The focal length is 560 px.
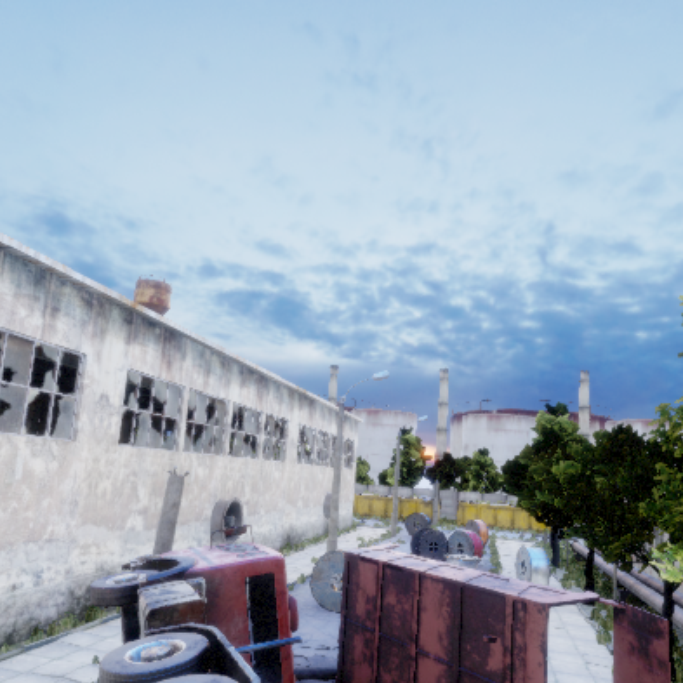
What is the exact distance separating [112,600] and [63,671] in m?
4.42

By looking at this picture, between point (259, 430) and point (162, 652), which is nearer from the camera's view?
point (162, 652)

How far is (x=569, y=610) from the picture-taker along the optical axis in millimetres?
21987

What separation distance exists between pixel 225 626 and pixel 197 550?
2233 mm

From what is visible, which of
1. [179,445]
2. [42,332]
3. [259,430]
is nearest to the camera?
[42,332]

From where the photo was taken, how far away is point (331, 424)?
42739mm

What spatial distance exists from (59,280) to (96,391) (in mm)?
3515

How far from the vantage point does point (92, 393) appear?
55.7 ft

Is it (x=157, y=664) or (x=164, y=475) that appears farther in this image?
(x=164, y=475)

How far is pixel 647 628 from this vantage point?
333 inches

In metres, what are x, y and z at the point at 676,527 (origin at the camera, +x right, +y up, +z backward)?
(4.93, -2.78, -7.96)

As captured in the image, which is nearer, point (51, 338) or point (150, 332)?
point (51, 338)

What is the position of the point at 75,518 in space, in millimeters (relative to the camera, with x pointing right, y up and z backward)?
(-7930, -5355, -16041)

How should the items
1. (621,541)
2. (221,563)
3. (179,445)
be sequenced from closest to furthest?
(221,563) < (621,541) < (179,445)

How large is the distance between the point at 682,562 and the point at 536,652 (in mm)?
2634

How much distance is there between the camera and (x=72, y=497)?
628 inches

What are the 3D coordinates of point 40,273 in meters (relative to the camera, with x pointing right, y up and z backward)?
(-8.11, 1.71, -15.23)

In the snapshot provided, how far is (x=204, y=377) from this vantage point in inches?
933

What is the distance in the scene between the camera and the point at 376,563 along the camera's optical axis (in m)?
12.0

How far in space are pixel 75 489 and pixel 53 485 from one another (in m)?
0.92

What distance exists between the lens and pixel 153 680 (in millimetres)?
5818

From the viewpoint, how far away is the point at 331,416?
1683 inches

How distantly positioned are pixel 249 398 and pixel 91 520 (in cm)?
1211
